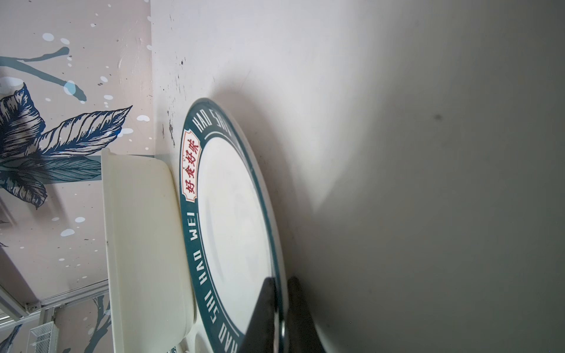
the camera and the spot at pixel <285, 118> less than 60 mm apart?
Answer:
no
Could you estimate how far the spot at pixel <234, 302> is from the camera?
Answer:
about 162 mm
How far is the spot at pixel <100, 194> from where the picture was taken?
Answer:
about 594 mm
distance from camera to the spot at pixel <253, 51>?
Answer:
about 105 mm
